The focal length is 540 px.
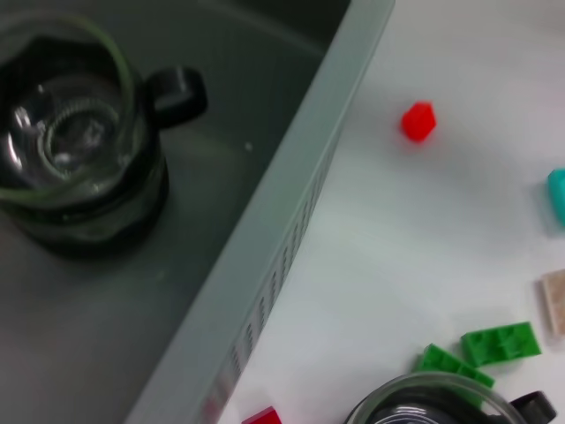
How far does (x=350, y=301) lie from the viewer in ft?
0.884

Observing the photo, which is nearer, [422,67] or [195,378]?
[195,378]

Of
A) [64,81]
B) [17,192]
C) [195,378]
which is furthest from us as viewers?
[64,81]

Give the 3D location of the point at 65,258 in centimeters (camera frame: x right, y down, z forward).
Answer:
(-10.4, 2.1, 26.8)

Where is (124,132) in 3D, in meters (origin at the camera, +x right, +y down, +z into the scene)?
(-0.056, -0.031, 0.201)

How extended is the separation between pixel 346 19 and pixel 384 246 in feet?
0.539

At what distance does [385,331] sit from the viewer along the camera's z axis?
0.264 m

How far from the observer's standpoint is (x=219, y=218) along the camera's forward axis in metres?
0.283

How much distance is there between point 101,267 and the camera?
269mm

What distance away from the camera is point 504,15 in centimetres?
35.7

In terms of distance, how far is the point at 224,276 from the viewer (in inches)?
4.19

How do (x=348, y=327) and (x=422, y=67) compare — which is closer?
(x=348, y=327)

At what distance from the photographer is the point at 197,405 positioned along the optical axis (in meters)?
0.097

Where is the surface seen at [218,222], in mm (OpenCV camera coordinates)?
(-31, 3, 282)

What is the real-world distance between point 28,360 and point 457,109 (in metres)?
0.267

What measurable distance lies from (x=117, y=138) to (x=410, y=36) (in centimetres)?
22.3

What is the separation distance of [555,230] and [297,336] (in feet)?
0.497

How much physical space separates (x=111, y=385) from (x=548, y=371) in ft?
0.672

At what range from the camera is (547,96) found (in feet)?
1.082

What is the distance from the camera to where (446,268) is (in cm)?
27.9

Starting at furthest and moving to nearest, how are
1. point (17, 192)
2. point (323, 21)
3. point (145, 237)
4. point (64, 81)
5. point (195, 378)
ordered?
point (323, 21)
point (145, 237)
point (64, 81)
point (17, 192)
point (195, 378)

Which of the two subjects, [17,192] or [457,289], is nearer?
[17,192]

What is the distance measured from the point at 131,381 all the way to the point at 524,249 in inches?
8.21
